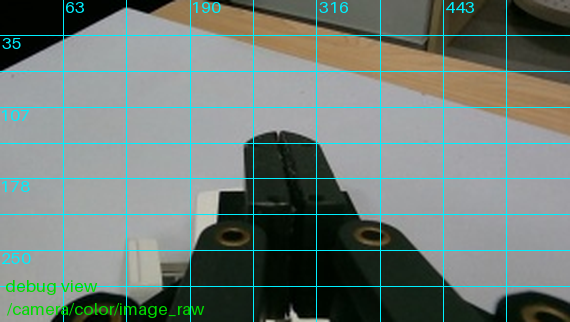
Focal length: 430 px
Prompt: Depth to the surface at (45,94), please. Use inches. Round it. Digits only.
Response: 16

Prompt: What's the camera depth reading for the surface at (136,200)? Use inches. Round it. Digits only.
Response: 11

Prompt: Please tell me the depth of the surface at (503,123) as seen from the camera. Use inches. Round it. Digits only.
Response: 12

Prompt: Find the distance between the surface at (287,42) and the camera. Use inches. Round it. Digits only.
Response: 18

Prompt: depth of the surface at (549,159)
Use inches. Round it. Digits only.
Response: 11

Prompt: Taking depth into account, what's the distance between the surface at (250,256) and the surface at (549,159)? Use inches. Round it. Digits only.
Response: 11

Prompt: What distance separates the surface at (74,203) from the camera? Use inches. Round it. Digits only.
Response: 11

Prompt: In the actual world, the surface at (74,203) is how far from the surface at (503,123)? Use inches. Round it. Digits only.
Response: 12

